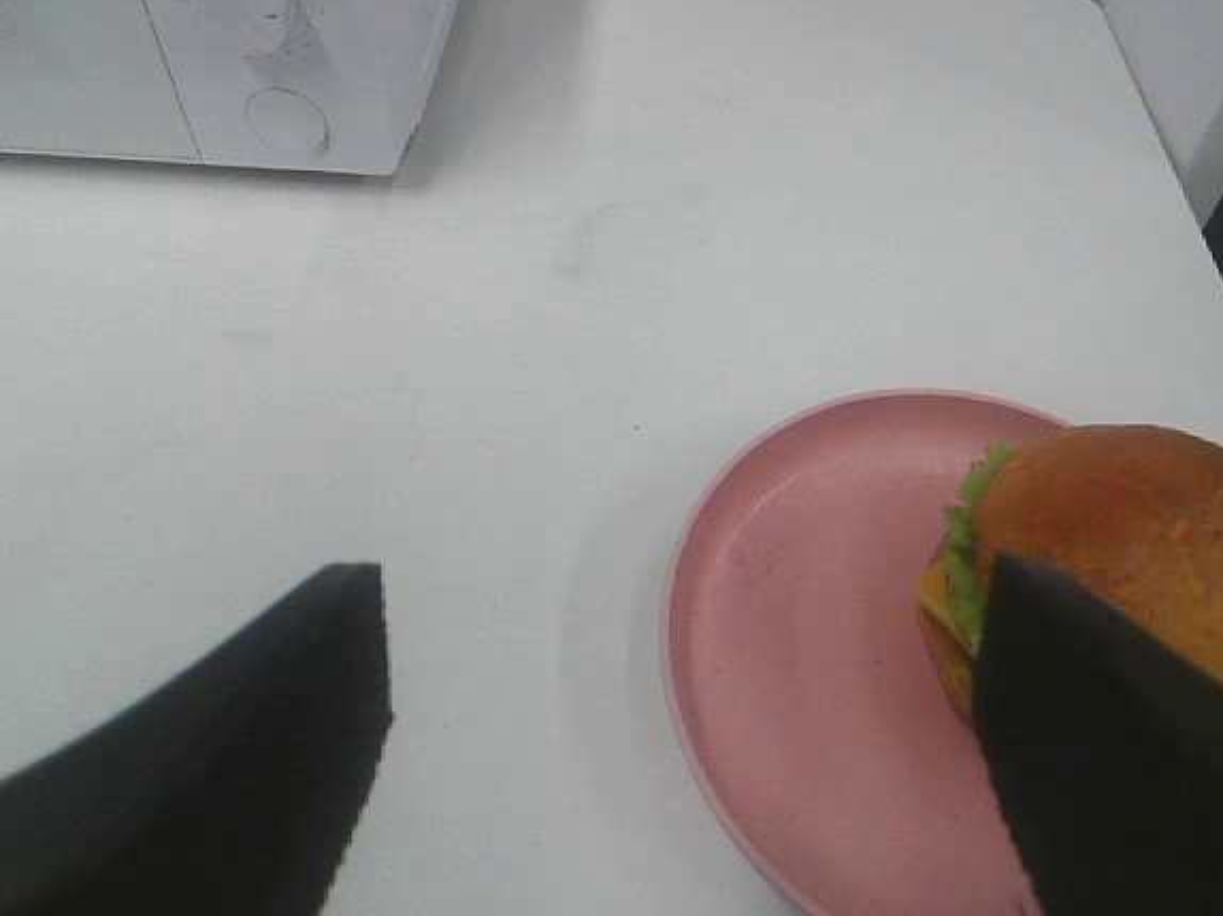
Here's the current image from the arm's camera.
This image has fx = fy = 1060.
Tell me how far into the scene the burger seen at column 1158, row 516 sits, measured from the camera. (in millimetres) around 274 mm
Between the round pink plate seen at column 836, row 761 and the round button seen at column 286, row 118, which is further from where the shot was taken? the round button
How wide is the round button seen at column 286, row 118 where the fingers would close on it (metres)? around 0.035 m
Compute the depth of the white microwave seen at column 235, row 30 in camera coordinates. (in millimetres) around 436 mm
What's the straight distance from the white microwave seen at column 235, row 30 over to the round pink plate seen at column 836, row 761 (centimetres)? around 36.2 cm
